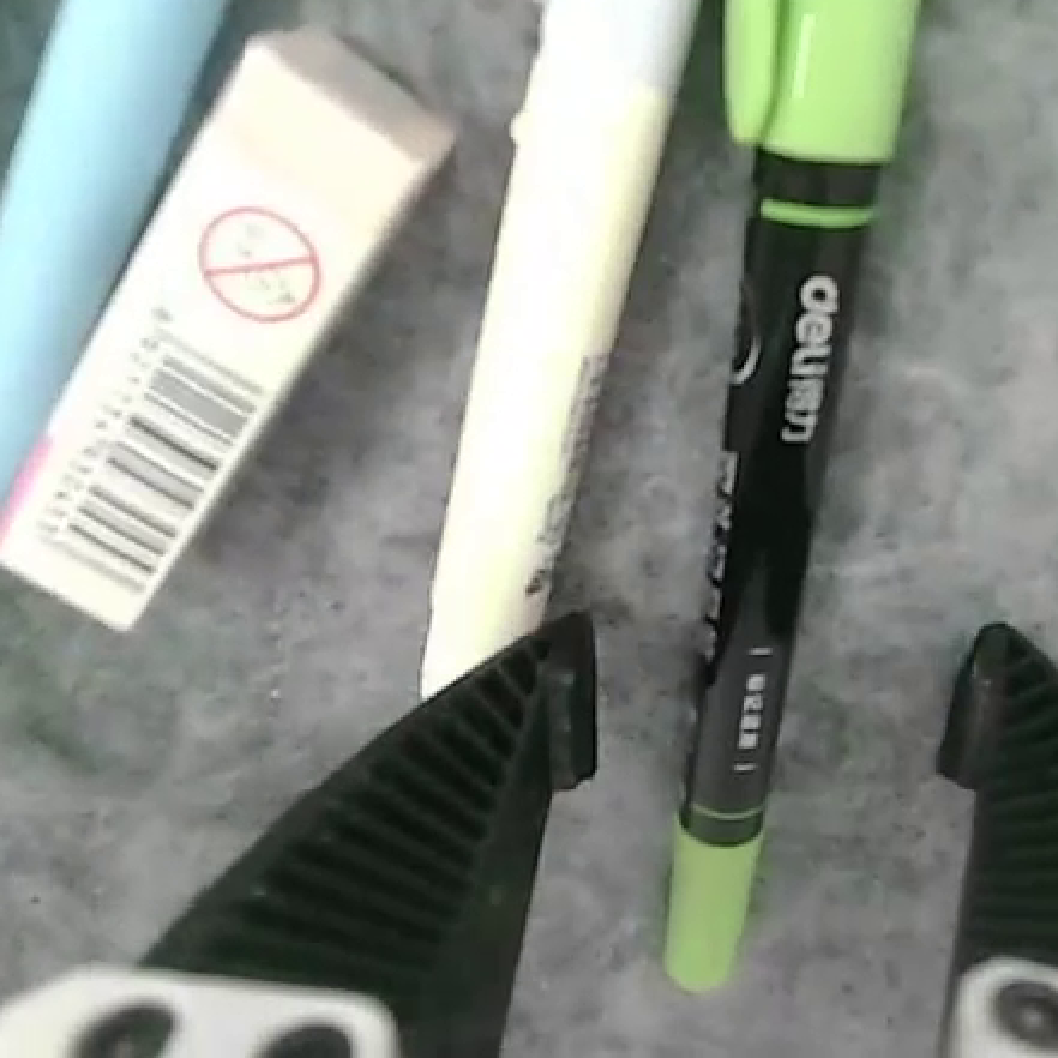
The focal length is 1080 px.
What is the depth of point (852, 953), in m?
0.14
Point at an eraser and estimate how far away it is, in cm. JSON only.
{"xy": [200, 363], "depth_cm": 9.6}
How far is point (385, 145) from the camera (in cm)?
8.8
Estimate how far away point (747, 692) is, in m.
0.12
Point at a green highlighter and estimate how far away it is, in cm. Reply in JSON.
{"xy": [768, 507], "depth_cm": 10.6}
